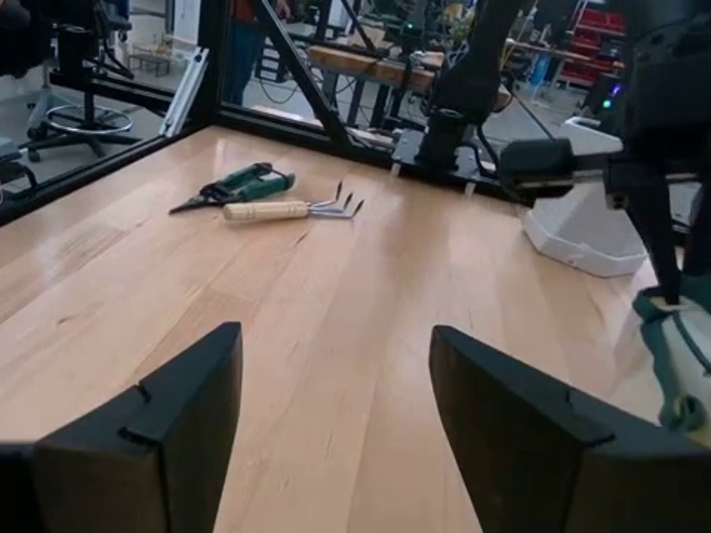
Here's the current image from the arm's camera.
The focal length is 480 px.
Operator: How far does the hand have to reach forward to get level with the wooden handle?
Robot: 37.6 cm
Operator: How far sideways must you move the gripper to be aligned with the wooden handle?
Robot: left: 4.0 cm
